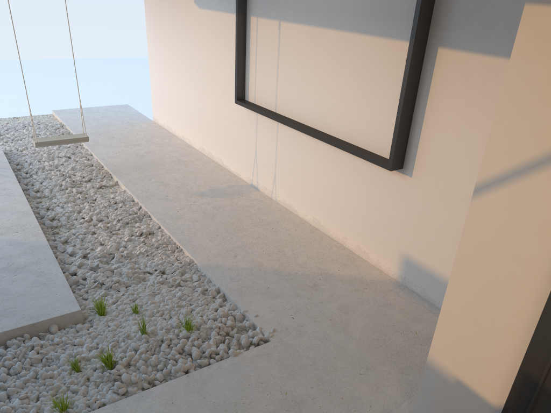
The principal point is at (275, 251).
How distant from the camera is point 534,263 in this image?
1517mm

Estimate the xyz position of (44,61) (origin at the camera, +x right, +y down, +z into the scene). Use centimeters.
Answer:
(-697, -576, 1436)

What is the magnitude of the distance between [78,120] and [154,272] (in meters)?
4.03

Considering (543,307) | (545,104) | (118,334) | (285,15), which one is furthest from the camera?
(285,15)

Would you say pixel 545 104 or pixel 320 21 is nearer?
pixel 545 104

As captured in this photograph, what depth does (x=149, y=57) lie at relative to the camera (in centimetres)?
603

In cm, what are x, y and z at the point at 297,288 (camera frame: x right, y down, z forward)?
(15, 24, 309)

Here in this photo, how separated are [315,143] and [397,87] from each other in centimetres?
93

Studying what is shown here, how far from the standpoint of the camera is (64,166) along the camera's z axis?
4.84 metres

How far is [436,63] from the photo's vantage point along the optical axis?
2.58 m

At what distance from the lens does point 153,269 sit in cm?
323

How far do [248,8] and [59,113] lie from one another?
3802 mm

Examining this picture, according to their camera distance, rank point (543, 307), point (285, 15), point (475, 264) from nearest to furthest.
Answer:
point (543, 307), point (475, 264), point (285, 15)

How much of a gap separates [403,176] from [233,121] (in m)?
2.18

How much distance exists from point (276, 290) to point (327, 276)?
40cm

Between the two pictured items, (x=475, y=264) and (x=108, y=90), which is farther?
(x=108, y=90)

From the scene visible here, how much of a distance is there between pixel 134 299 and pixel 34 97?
9.20 metres

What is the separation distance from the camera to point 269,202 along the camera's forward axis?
4274 mm

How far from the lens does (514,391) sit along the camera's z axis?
1648 mm

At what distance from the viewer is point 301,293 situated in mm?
3036

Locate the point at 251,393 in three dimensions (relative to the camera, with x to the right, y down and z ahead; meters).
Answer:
(-0.12, 0.68, 2.28)

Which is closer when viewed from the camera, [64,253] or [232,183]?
[64,253]

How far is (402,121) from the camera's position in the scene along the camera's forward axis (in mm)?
2769
